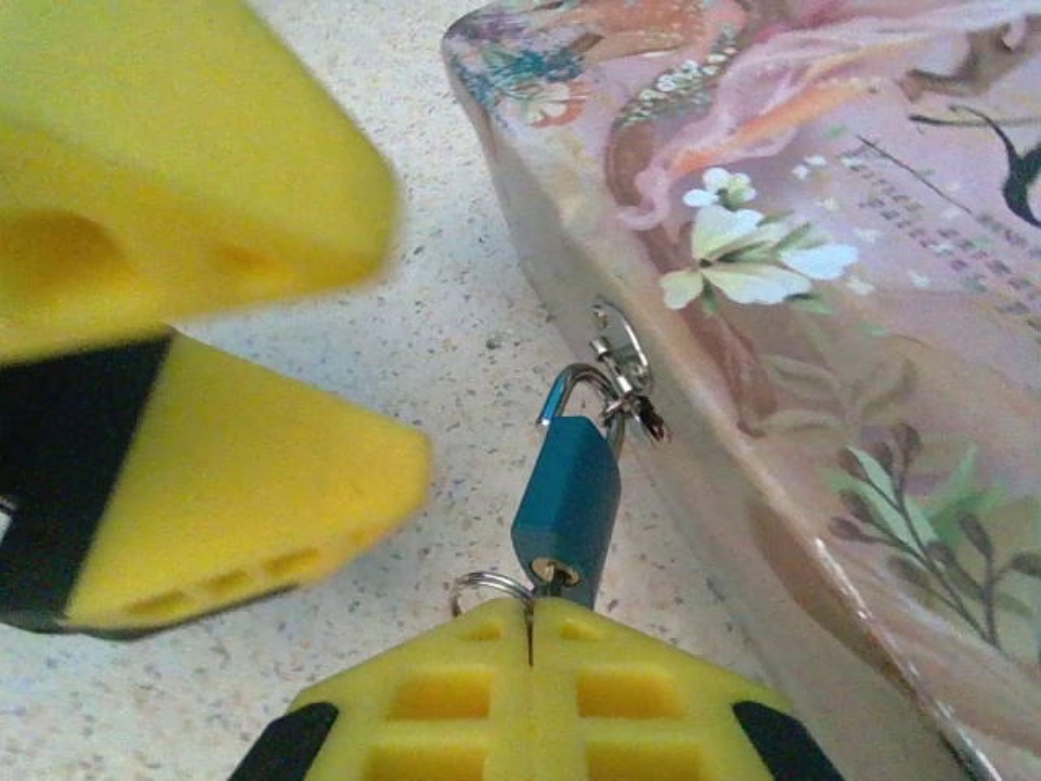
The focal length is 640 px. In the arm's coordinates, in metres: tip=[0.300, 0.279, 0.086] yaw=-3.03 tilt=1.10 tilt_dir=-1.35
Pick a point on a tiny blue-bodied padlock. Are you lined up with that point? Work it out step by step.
Tiny blue-bodied padlock: at (566, 488)
Going straight down, the gripper lands at: (532, 633)
Error right in the image ≈ 0.006 m
Error up in the image ≈ 0.020 m
Image right, in the arm's axes = (cos(yaw), sin(yaw)) = (cos(-3.03), sin(-3.03)) = (-0.994, -0.111)
Image up, in the arm's axes = (-sin(yaw), cos(yaw)) = (0.111, -0.994)
Move = error right · image right + error up · image up = 0.006 · (-0.994, -0.111) + 0.020 · (0.111, -0.994) = (-0.004, -0.021) m
Goal = tip + move = (0.300, 0.279) + (-0.004, -0.021) = (0.296, 0.258) m
Length of the move = √((-0.004)² + (-0.021)²) = 0.021 m
Lined up (within 0.02 m)? 0.021 ≥ 0.02, so no
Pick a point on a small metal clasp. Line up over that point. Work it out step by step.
Small metal clasp: at (627, 383)
Going straight down, the gripper lands at: (532, 633)
Error right in the image ≈ 0.017 m
Error up in the image ≈ 0.048 m
Image right, in the arm's axes = (cos(yaw), sin(yaw)) = (cos(-3.03), sin(-3.03)) = (-0.994, -0.111)
Image up, in the arm's axes = (-sin(yaw), cos(yaw)) = (0.111, -0.994)
Move = error right · image right + error up · image up = 0.017 · (-0.994, -0.111) + 0.048 · (0.111, -0.994) = (-0.012, -0.050) m
Goal = tip + move = (0.300, 0.279) + (-0.012, -0.050) = (0.288, 0.229) m
Length of the move = √((-0.012)² + (-0.050)²) = 0.051 m
Lined up before the move (within 0.02 m)? 0.051 ≥ 0.02, so no
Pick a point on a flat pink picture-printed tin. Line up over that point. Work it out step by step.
Flat pink picture-printed tin: at (846, 277)
Going straight down, the gripper lands at: (532, 633)
Error right in the image ≈ 0.056 m
Error up in the image ≈ 0.050 m
Image right, in the arm's axes = (cos(yaw), sin(yaw)) = (cos(-3.03), sin(-3.03)) = (-0.994, -0.111)
Image up, in the arm's axes = (-sin(yaw), cos(yaw)) = (0.111, -0.994)
Move = error right · image right + error up · image up = 0.056 · (-0.994, -0.111) + 0.050 · (0.111, -0.994) = (-0.050, -0.056) m
Goal = tip + move = (0.300, 0.279) + (-0.050, -0.056) = (0.250, 0.223) m
Length of the move = √((-0.050)² + (-0.056)²) = 0.075 m
Lined up before the move (within 0.02 m)? 0.075 ≥ 0.02, so no
